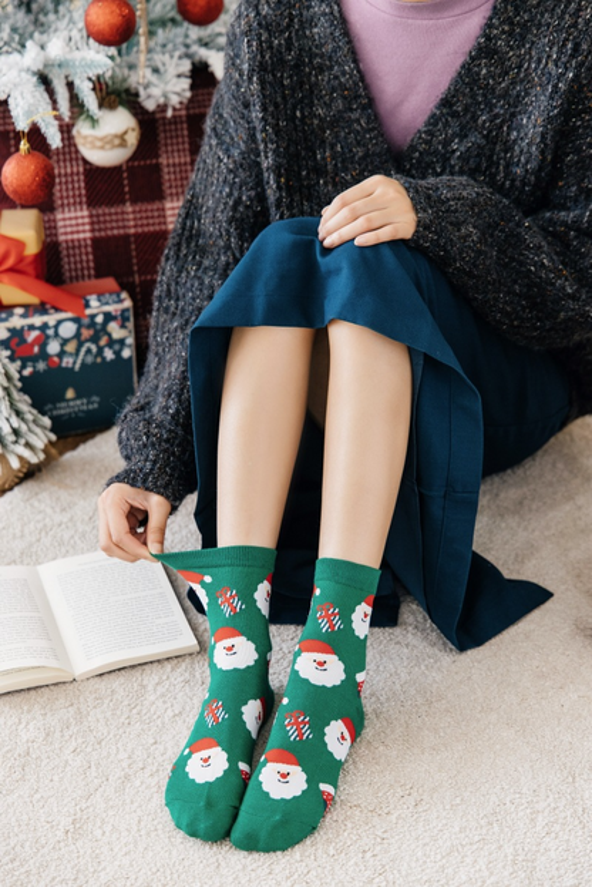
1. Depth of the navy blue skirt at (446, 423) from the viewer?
1450 mm
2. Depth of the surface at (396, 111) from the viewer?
1644 mm
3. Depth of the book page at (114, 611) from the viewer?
1589 mm
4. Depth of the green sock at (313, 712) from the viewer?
1364 mm
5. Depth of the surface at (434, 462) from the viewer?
1466 mm
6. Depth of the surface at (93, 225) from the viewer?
2047 mm
